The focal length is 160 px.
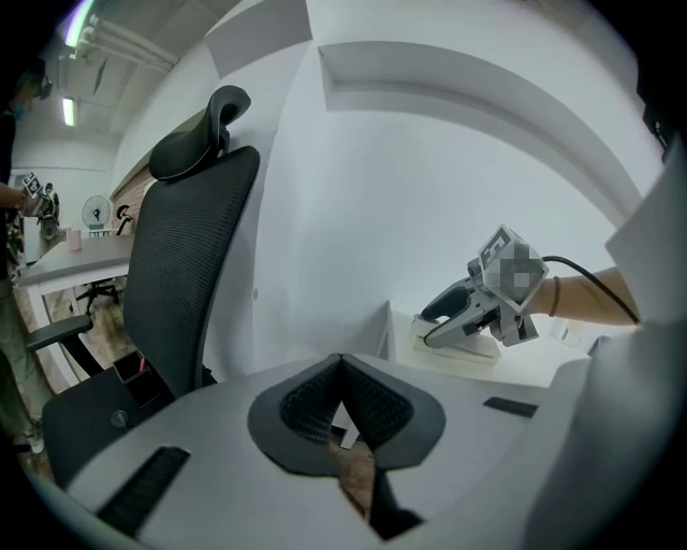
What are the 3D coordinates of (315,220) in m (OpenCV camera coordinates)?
(-0.080, -0.163, 0.465)

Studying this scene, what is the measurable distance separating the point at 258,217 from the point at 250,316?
22.5 centimetres

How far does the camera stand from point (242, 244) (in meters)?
0.32

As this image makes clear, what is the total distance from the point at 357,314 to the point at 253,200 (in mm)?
410

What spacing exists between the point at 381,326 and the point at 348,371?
0.41m

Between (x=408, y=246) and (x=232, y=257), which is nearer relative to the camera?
(x=232, y=257)

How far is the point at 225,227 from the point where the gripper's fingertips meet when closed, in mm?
184

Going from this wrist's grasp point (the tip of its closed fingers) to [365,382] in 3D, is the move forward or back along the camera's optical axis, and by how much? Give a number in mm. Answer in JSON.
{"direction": "back", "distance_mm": 32}

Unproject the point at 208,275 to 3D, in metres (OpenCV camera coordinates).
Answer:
(-0.160, 0.000, 0.163)

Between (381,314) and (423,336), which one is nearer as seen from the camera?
(423,336)

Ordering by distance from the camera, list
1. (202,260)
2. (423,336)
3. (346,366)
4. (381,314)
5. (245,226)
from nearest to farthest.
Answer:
(346,366) < (202,260) < (423,336) < (245,226) < (381,314)

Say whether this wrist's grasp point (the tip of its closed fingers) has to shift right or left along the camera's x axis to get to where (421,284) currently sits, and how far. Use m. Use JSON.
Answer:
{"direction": "right", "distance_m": 0.215}

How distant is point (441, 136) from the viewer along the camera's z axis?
332 millimetres

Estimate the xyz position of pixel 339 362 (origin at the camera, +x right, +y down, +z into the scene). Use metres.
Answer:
(-0.001, 0.057, 0.098)

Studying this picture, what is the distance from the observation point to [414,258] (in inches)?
16.50

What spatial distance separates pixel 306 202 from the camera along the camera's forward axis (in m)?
0.45

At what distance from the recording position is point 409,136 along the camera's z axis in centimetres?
35.5

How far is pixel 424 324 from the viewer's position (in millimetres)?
238

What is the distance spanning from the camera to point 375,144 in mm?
382

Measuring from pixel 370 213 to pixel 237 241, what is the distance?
1.120ft

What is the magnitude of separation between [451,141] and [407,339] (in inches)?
21.01

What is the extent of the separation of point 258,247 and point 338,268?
23.3 centimetres

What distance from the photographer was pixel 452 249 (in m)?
0.39

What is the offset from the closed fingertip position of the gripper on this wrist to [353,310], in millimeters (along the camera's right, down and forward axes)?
(29, 57, 381)

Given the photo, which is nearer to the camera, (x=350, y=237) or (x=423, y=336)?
(x=423, y=336)

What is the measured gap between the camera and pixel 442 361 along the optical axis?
19.5 centimetres

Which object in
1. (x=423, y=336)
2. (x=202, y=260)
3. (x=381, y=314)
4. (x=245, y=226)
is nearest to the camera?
(x=202, y=260)
